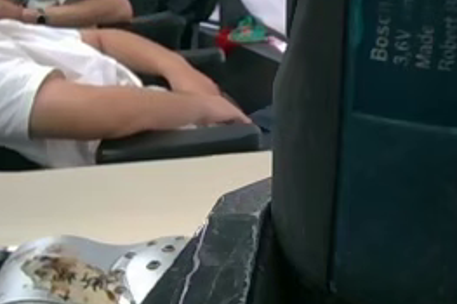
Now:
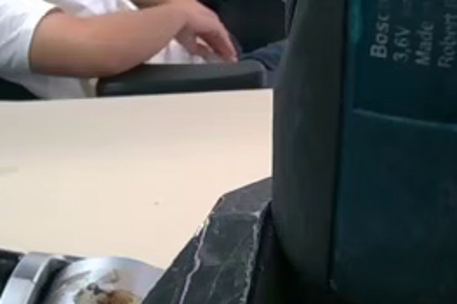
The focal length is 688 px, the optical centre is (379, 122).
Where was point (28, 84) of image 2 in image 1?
[27, 151]
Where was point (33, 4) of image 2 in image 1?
[34, 68]
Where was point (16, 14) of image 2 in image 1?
[18, 77]
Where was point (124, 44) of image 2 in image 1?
[122, 108]
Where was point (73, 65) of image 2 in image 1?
[73, 125]
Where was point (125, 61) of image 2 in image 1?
[124, 124]
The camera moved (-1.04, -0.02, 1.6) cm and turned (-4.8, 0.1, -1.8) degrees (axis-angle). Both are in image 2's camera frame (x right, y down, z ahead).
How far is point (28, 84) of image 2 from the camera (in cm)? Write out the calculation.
Match in image 1: (27, 151)
Lens distortion: small
Without the rotation = (27, 151) rotated by (4.8, -0.1, 1.8) degrees = (25, 82)
Disparity in x = 25 - 28 = -3 px, too small to triangulate
Depth by eye: about 103.0 cm
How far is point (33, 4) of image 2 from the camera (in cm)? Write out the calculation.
Match in image 1: (34, 68)
Lens distortion: small
Without the rotation = (34, 68) rotated by (4.8, -0.1, 1.8) degrees = (32, -2)
Disparity in y = -2 - 4 = -6 px, too small to triangulate
Depth by eye: about 99.1 cm
